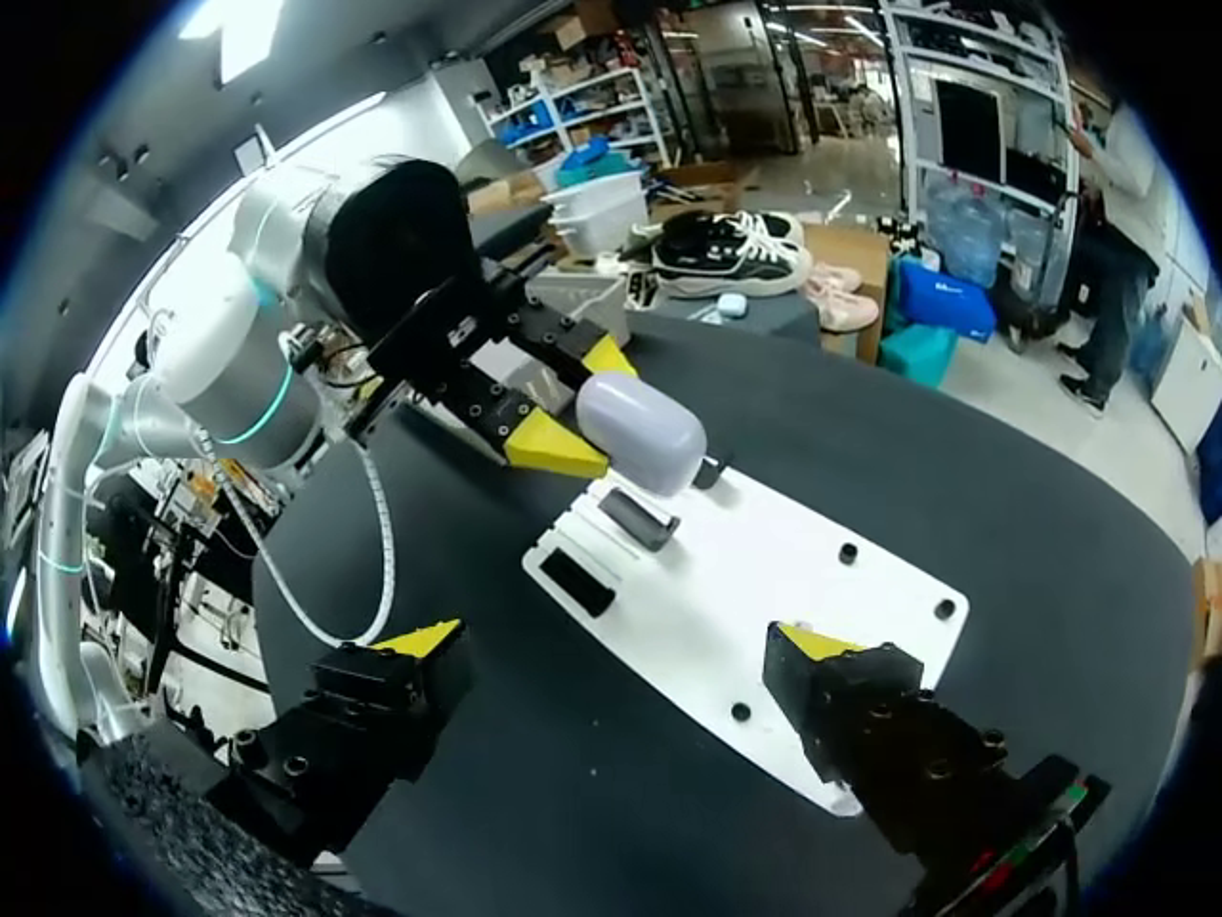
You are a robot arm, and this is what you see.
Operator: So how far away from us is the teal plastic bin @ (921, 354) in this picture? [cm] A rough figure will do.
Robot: 85 cm
